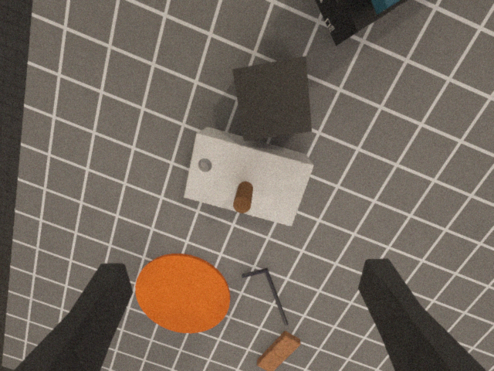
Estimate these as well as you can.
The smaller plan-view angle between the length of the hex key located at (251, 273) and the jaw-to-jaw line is 72 degrees.
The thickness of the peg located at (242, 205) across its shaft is 1.1 centimetres.
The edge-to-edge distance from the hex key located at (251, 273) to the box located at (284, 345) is 0.9 centimetres.
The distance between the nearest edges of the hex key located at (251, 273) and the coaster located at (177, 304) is 1.8 centimetres.
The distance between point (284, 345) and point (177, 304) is 12.1 centimetres.
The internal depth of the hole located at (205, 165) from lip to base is 0.8 centimetres.
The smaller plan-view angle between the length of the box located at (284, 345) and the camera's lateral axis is 57 degrees.
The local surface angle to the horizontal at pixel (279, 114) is 0 degrees.
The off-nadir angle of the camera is 20 degrees.
